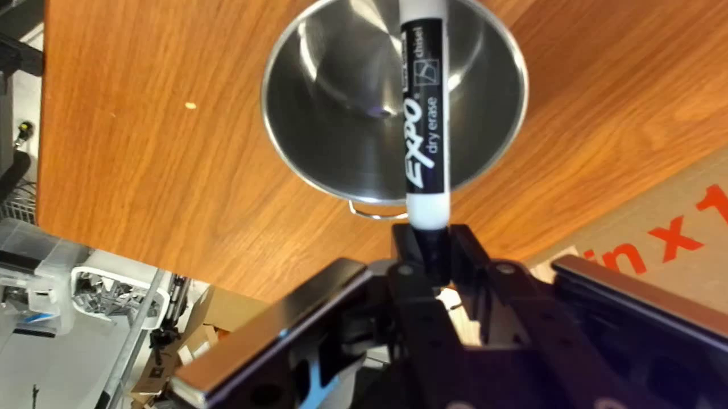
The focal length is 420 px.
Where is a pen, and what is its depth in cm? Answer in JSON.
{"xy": [426, 114], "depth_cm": 14.5}
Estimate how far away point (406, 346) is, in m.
0.087
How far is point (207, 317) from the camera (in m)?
1.494
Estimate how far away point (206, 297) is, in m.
1.624
